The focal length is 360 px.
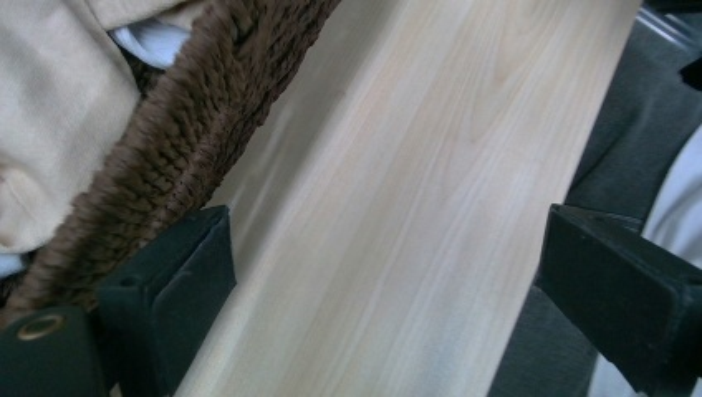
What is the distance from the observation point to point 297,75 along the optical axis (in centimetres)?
19.2

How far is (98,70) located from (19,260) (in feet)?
0.268

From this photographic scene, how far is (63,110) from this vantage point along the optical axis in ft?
0.451

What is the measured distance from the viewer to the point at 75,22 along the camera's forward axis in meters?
0.143

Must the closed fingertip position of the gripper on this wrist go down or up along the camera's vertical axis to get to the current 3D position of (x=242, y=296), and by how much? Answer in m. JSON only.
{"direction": "down", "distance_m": 0.041}

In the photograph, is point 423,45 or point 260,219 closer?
point 260,219

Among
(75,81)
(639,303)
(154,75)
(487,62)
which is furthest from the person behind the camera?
(487,62)

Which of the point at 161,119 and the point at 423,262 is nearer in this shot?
the point at 161,119

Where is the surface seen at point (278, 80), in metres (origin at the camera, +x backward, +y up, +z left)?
(-0.168, 0.056, 0.034)

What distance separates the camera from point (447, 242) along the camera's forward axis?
20.2 cm

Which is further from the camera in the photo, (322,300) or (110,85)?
(322,300)

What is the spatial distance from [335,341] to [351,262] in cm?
4.1

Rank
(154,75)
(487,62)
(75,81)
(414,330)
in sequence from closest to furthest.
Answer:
(75,81) → (154,75) → (414,330) → (487,62)

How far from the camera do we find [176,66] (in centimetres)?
7.3

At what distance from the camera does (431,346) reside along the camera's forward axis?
0.640 ft

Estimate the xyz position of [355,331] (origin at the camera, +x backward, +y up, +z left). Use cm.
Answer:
(-18.7, -6.9, -0.2)

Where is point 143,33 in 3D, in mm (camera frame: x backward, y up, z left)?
(-163, 76, 95)

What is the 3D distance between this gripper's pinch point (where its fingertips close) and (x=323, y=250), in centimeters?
8.0

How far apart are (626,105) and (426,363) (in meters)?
0.291

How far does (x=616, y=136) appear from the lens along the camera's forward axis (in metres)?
0.316

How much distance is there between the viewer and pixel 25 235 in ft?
0.445

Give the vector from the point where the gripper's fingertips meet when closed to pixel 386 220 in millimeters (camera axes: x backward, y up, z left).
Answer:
(-82, -4, -10)

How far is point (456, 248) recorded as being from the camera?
0.666ft

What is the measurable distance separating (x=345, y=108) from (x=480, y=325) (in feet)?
0.469

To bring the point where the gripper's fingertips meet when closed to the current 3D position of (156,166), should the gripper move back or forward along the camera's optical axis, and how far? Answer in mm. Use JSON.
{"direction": "back", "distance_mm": 35}

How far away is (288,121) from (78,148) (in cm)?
9.1

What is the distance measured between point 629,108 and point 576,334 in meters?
0.202
